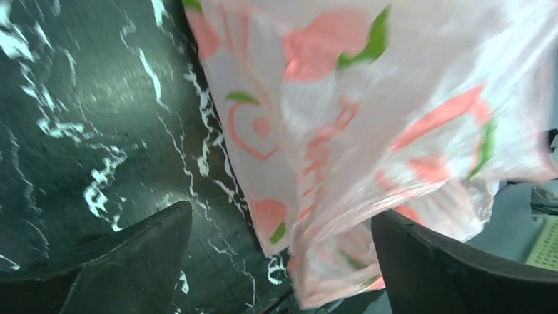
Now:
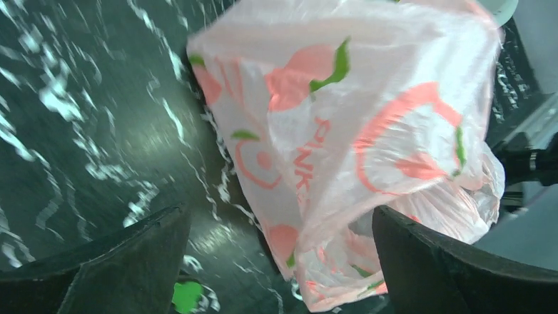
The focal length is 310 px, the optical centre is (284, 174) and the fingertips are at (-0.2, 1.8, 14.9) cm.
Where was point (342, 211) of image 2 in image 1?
[352, 209]
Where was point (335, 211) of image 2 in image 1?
[346, 209]
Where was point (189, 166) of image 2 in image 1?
[165, 132]
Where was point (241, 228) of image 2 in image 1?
[219, 206]
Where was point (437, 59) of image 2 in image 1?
[498, 51]
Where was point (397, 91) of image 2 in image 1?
[447, 86]
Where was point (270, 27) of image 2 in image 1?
out of view
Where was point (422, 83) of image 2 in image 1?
[477, 79]
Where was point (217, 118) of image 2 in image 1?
[210, 76]
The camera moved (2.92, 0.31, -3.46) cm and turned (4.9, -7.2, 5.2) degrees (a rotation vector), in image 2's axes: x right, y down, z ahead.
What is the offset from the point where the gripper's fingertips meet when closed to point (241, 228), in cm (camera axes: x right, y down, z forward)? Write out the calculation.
Match in image 1: (219, 206)
Lens distortion: small
Corrected for the turn = (219, 206) rotated by (-4.9, 7.2, -5.2) degrees = (263, 236)
Disparity in x = 263 − 241 = 22 px
Pixels from centre = 263 − 284 = -21 px
Depth = (focal length × move right − pixels from centre × move ahead) / disparity = (310 × 2.92 − (-21) × (-3.46)) / 22 = (905.2 − 72.66) / 22 = 832.54 / 22 = 37.8 cm
Right of the camera = (x − centre x) × depth / focal length = (241 − 284) × 37.8 / 310 = -5.2 cm
Down from the camera = (y − centre y) × depth / focal length = (228 − 174) × 37.8 / 310 = 6.6 cm
Offset = (right, down, depth) − fingertips = (-5.2, 6.6, 37.8) − (-0.2, 1.8, 14.9) = (-5.0, 4.8, 22.9) cm
If I closed now, would that point be between the fingertips? no
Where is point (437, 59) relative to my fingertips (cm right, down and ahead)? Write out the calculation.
Match in image 1: (498, 51)
Lens distortion: small
Corrected for the turn = (498, 51) rotated by (-4.9, 7.2, -5.2) degrees = (540, 49)
Disparity in x = 540 − 437 = 103 px
Pixels from centre = 540 − 284 = 256 px
Depth = (focal length × move right − pixels from centre × move ahead) / disparity = (310 × 2.92 − 256 × (-3.46)) / 103 = (905.2 − (-885.76)) / 103 = 1790.96 / 103 = 17.4 cm
Right of the camera = (x − centre x) × depth / focal length = (437 − 284) × 17.4 / 310 = 8.6 cm
Down from the camera = (y − centre y) × depth / focal length = (59 − 174) × 17.4 / 310 = -6.5 cm
Offset = (right, down, depth) − fingertips = (8.6, -6.5, 17.4) − (-0.2, 1.8, 14.9) = (8.8, -8.3, 2.5) cm
If I closed now, would that point be between the fingertips? no
